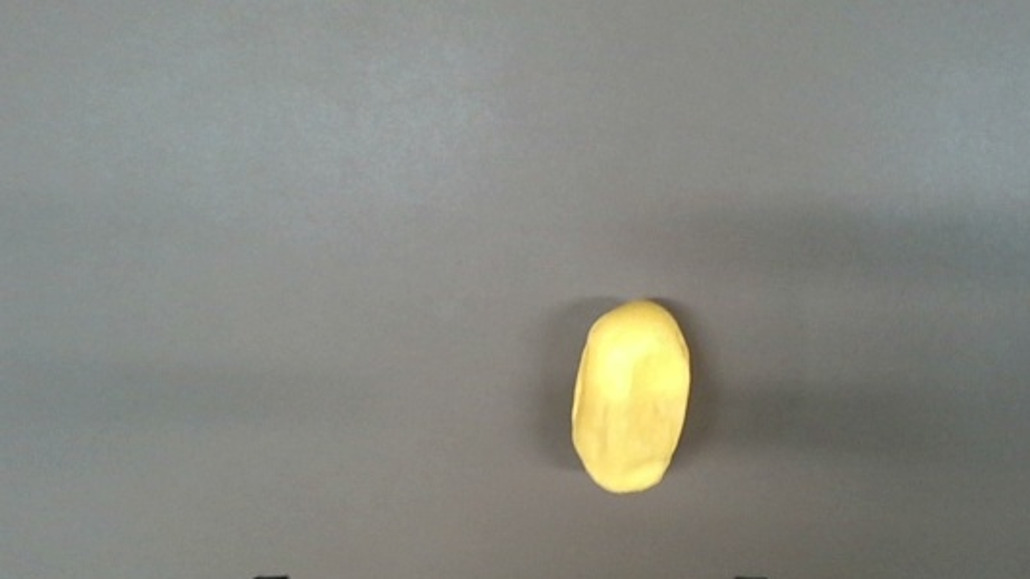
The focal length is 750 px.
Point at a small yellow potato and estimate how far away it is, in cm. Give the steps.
Position in the image: (632, 395)
Opposite edges: (616, 493), (646, 301)
Span in pixels = √((646 − 616)² + (493 − 301)²) = 194 px
Actual span ≈ 9.0 cm
Distance from the camera = focal length × actual span ÷ span in pixels = 750 × 9.0 ÷ 194 = 34.8 cm
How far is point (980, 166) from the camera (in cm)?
35.0
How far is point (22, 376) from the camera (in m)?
0.41
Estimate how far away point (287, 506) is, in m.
0.42
